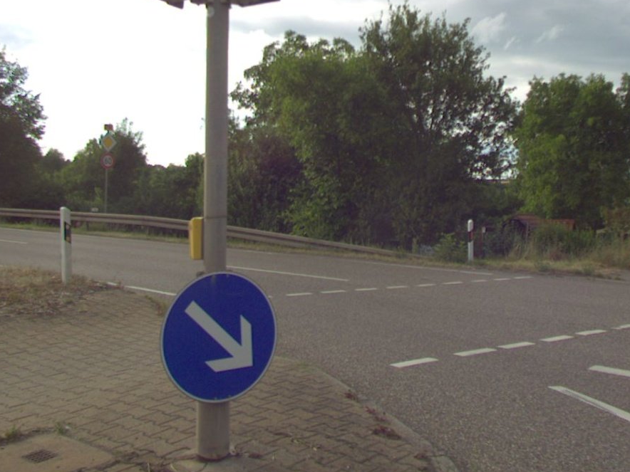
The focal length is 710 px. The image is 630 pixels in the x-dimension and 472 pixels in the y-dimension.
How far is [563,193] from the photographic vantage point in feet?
175

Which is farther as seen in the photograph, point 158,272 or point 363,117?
point 363,117

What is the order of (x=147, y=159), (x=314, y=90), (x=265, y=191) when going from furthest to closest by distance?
(x=147, y=159)
(x=265, y=191)
(x=314, y=90)

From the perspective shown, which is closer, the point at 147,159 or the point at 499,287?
the point at 499,287

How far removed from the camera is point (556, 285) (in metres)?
13.7

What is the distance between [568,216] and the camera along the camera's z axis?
180ft

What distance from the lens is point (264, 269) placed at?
1546cm

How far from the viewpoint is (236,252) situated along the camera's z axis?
67.0ft

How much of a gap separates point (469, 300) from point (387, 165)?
43.3 feet

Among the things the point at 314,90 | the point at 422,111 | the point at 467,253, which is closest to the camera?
the point at 422,111

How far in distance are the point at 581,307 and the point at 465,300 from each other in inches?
65.3

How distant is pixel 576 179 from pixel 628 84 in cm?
878

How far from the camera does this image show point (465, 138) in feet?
73.4

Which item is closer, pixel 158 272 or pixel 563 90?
pixel 158 272

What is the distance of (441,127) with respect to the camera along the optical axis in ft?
66.4

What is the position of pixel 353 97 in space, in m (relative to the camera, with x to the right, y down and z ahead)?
(1.10, -3.77, 19.69)

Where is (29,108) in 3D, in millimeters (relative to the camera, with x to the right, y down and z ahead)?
(-18309, -7955, 45260)

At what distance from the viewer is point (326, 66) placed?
22.6 meters

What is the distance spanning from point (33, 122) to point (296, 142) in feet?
87.1

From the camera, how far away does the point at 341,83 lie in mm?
21363

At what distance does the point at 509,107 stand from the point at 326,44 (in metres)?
23.6

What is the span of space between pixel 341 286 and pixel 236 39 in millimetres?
9258

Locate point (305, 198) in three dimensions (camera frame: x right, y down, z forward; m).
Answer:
(-0.30, -1.24, 23.69)
